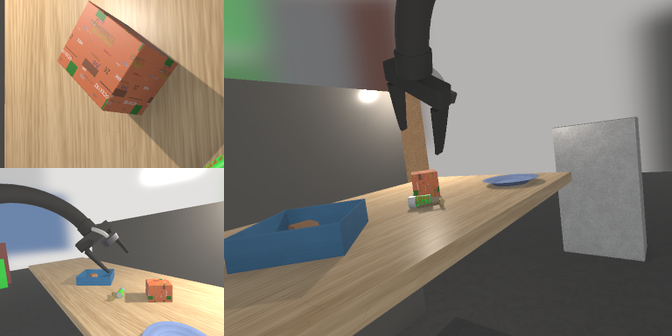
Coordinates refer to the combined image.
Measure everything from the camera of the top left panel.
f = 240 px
> The box near [114, 62] or point [41, 78], which one's closer?
The box near [114, 62].
> From the box near [114, 62], how far is point [90, 28] (mm)?
Approximately 47 mm.
> Tell me the distance between point [202, 3] and point [184, 45]. (Unit: mm)
Approximately 43 mm.
> Tell me how far into the scene point [184, 45] sits, measured from the camera. (Unit: mm)
Approximately 245 mm.
> Estimate the distance that separates point [109, 75] and point [209, 160]. (Unit: mm)
Approximately 120 mm.
> How far does the camera sit from point [202, 3] (mm)?
Approximately 240 mm.
> Find the depth of point [209, 160]. (Unit: mm)
Approximately 206 mm.
